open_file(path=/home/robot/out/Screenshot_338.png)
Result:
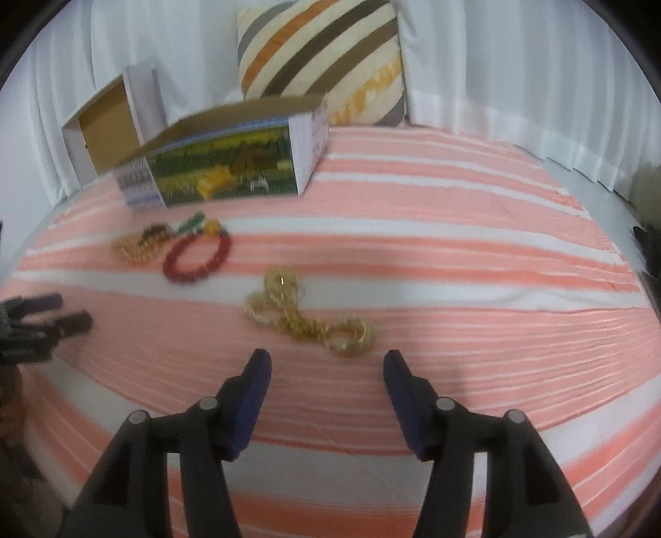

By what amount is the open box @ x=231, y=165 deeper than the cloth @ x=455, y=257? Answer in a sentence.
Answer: My estimate is 5.1 centimetres.
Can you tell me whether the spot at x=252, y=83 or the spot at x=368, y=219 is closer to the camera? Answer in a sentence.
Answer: That's the spot at x=368, y=219.
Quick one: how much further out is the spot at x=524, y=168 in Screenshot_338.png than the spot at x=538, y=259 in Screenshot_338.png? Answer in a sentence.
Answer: The spot at x=524, y=168 in Screenshot_338.png is 17.1 centimetres farther back.
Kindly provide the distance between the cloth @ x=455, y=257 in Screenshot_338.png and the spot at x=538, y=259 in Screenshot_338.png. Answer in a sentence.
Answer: My estimate is 9.6 centimetres.
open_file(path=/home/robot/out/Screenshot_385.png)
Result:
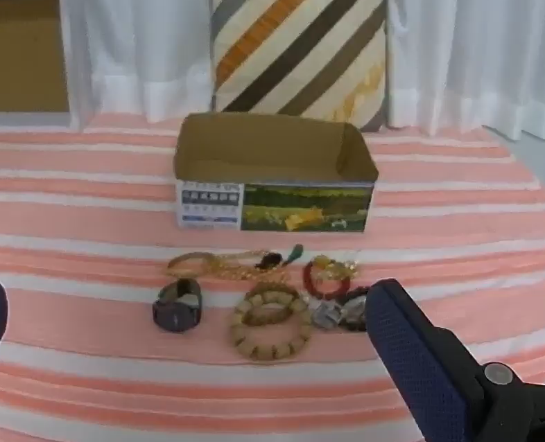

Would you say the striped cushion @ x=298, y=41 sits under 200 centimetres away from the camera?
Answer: yes
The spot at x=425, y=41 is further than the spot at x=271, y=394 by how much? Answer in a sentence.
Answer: I'd say 47.2 centimetres.
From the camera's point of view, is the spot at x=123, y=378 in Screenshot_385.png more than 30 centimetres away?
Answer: yes
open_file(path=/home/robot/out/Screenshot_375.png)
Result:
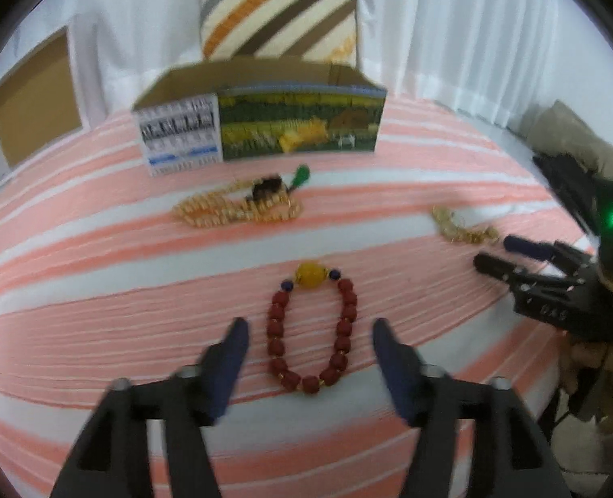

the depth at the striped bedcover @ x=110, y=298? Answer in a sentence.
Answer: It's 13.2 centimetres away.
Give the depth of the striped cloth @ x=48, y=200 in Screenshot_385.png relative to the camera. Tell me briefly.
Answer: About 60.2 centimetres from the camera.
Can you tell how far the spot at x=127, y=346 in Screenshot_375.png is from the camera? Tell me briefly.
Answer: Close to 11.3 centimetres.
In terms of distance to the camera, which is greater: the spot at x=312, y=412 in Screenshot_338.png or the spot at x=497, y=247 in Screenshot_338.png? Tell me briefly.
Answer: Looks like the spot at x=497, y=247 in Screenshot_338.png.
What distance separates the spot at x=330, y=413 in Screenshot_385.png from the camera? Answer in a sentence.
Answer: The camera is 37.8 centimetres from the spot at x=330, y=413 in Screenshot_385.png.
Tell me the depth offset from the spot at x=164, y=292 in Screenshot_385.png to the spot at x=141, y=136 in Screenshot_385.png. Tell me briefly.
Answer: 35.3 centimetres farther.
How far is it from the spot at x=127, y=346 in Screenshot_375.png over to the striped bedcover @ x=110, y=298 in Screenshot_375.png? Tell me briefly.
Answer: approx 4.2 centimetres
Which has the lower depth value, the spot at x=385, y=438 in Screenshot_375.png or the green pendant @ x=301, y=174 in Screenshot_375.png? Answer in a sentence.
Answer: The spot at x=385, y=438 in Screenshot_375.png is closest.
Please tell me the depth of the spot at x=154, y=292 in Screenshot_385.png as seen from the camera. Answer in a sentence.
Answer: It's 48.4 centimetres away.
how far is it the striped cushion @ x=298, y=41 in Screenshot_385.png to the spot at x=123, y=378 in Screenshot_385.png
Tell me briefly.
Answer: Just about 70.2 centimetres.
